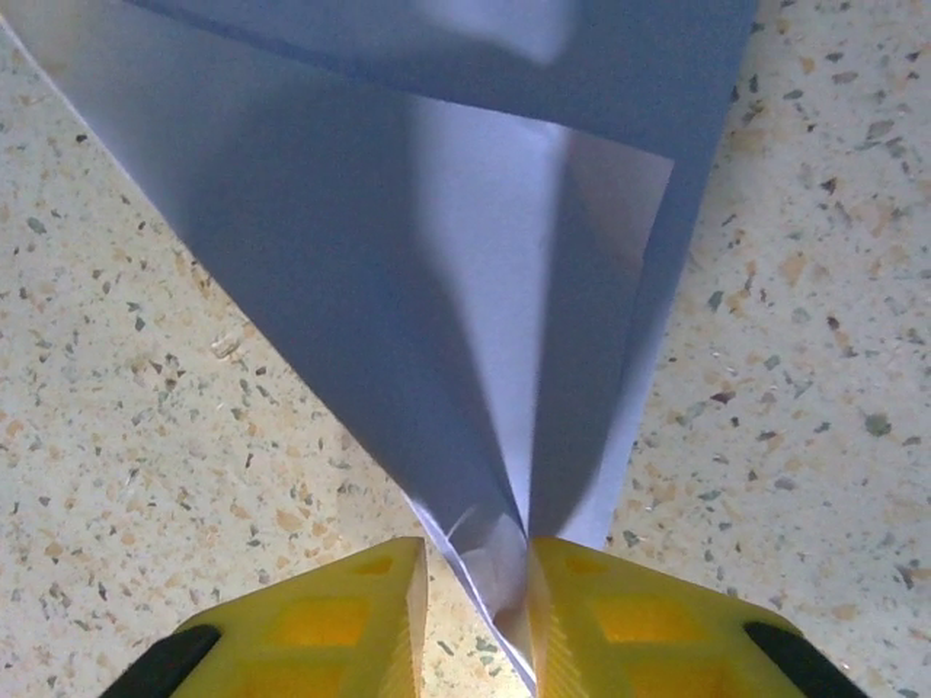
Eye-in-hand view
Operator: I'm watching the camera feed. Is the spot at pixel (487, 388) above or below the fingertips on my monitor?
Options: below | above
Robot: above
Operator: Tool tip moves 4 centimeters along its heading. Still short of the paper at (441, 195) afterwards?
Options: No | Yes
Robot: No
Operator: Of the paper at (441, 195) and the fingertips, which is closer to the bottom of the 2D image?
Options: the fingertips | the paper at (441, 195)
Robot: the fingertips
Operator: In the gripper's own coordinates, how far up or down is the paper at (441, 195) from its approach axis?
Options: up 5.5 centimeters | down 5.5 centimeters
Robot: up 5.5 centimeters
